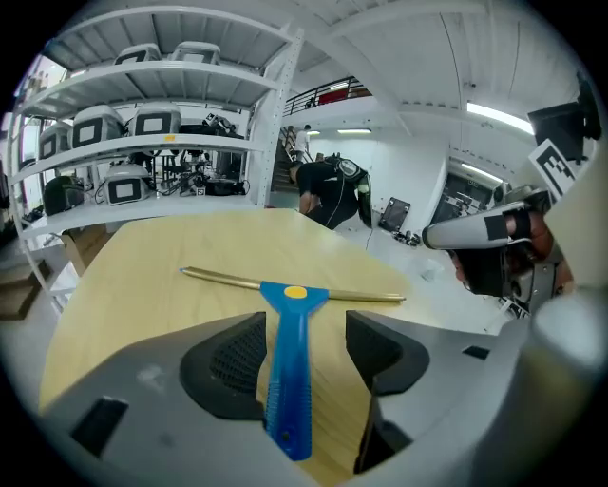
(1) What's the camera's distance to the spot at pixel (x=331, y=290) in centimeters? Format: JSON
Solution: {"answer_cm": 20.6}
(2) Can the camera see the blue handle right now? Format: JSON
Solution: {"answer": true}
